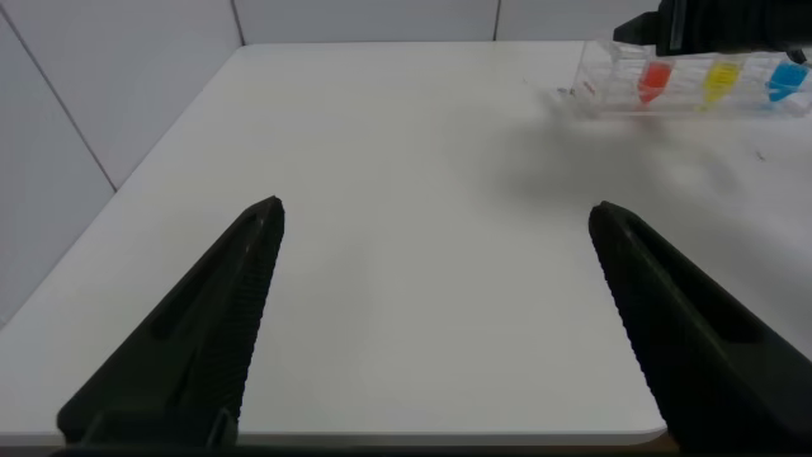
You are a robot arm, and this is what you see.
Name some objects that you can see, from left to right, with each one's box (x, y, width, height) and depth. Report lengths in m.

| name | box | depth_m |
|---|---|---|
| clear plastic box | [570, 41, 242, 77] | 0.447 |
| red plastic piece | [638, 61, 34, 43] | 0.442 |
| yellow plastic piece | [703, 61, 39, 48] | 0.439 |
| blue plastic piece | [768, 61, 41, 41] | 0.440 |

